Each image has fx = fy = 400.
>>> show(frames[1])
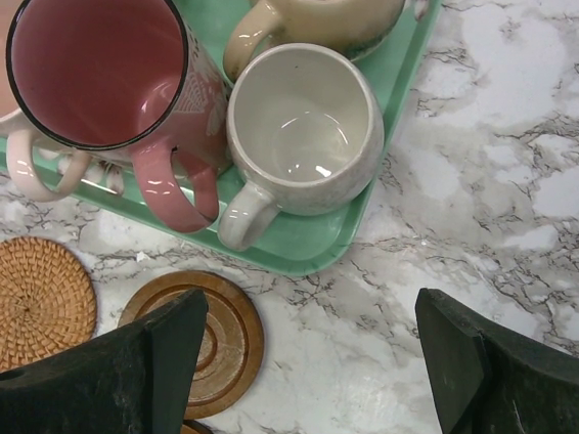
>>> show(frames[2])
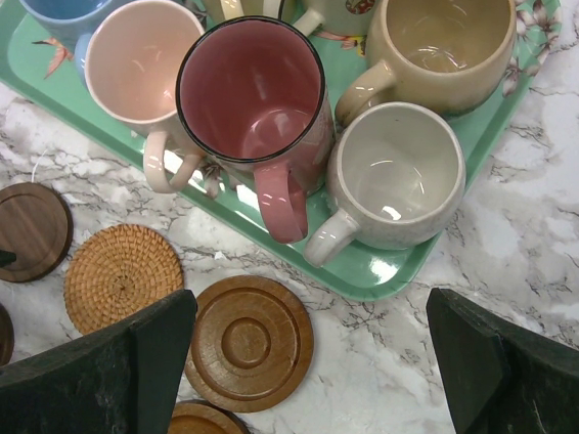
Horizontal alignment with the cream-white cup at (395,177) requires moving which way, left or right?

Easy: right.

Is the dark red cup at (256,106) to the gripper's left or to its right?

I'm going with left.

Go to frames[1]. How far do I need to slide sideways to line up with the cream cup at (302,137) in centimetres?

Just about 1.0 cm left.

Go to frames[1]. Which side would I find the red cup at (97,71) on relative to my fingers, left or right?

The red cup at (97,71)? left.

